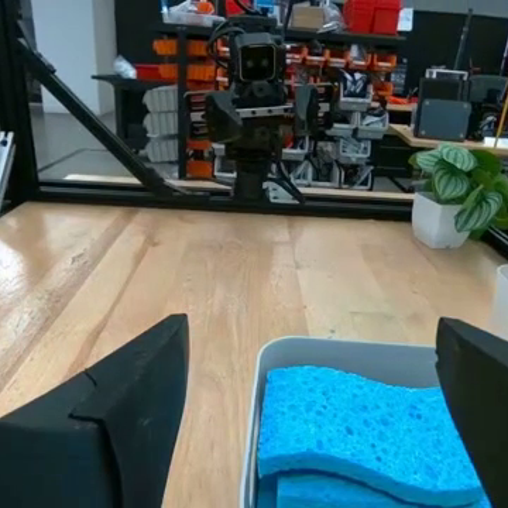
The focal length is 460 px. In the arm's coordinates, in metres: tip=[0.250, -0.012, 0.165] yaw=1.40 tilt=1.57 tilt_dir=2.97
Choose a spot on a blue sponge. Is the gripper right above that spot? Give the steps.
Blue sponge: at (360, 429)
Going straight down, the gripper lands: below the picture
Gap right in the picture ≈ 0.037 m
Gap up in the picture ≈ 0.077 m
Picture right, in the arm's axes = (cos(yaw), sin(yaw)) = (cos(1.40), sin(1.40)) = (0.170, 0.985)
Picture up, in the arm's axes = (-sin(yaw), cos(yaw)) = (-0.985, 0.170)
Move = gap right × picture right + gap up × picture up = 0.037 × (0.170, 0.985) + 0.077 × (-0.985, 0.170) = (-0.070, 0.050) m
Target = tip + move = (0.250, -0.012) + (-0.070, 0.050) = (0.180, 0.038) m
Distance to move = √((-0.070)² + 0.050²) = 0.086 m
Lined up (within 0.02 m)? 0.086 ≥ 0.02, so no
